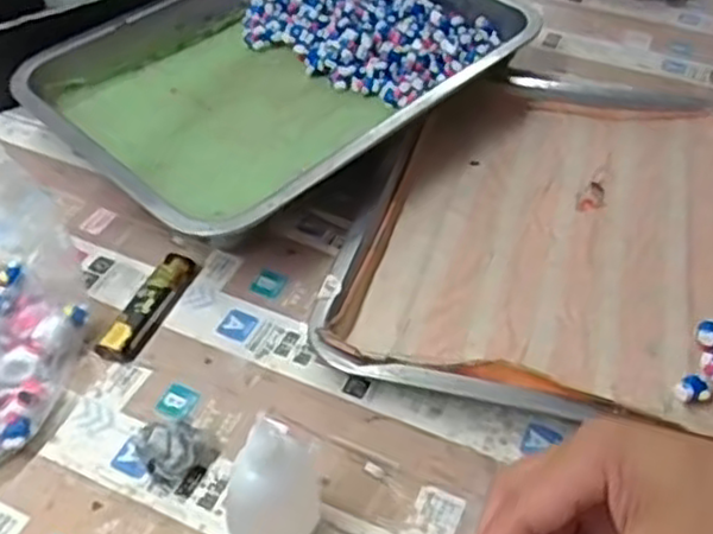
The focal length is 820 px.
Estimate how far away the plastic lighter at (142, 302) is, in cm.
50.2
